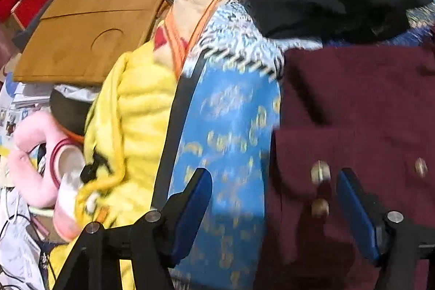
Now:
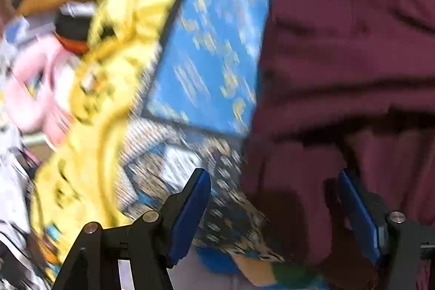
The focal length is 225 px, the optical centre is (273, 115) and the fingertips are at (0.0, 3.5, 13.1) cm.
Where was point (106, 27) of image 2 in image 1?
[98, 155]
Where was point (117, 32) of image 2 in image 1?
[110, 165]
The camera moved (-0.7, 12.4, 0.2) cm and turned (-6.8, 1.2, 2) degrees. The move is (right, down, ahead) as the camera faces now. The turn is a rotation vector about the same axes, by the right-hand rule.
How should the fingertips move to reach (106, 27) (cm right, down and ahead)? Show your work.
Match in image 1: (98, 155)
Lens distortion: too large to triangulate
Estimated depth ≈ 18.1 cm
Right of the camera ≈ -18.3 cm
Down from the camera ≈ -9.6 cm
From the fingertips = (right, down, depth) − fingertips = (-18.3, -9.6, 18.1) − (0.0, 3.5, 13.1) = (-18.3, -13.1, 5.0) cm
Is that point where the fingertips would close? no
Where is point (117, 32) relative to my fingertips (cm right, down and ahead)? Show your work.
Match in image 1: (110, 165)
Lens distortion: too large to triangulate
Estimated depth ≈ 18.0 cm
Right of the camera ≈ -16.2 cm
Down from the camera ≈ -8.6 cm
From the fingertips = (right, down, depth) − fingertips = (-16.2, -8.6, 18.0) − (0.0, 3.5, 13.1) = (-16.2, -12.1, 4.9) cm
Is that point where the fingertips would close? no
